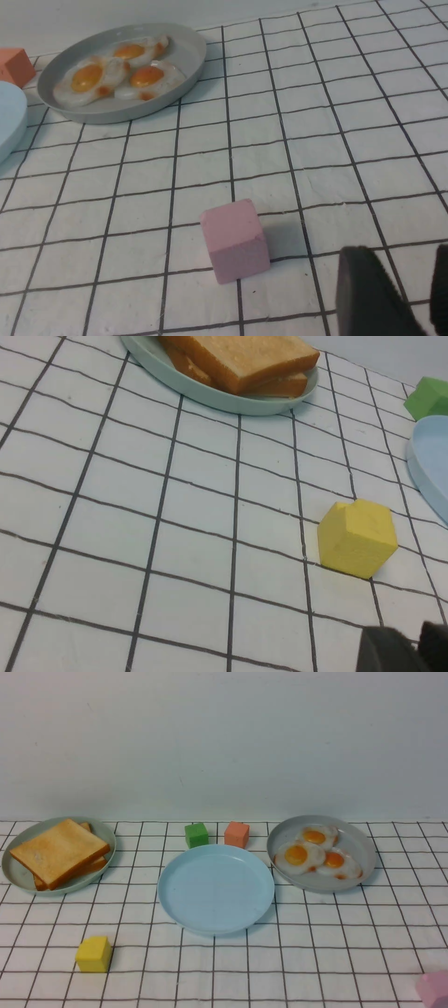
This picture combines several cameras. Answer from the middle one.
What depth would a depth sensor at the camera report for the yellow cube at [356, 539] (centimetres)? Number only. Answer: 29.6
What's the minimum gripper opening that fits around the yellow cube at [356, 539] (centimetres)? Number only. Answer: 5.2
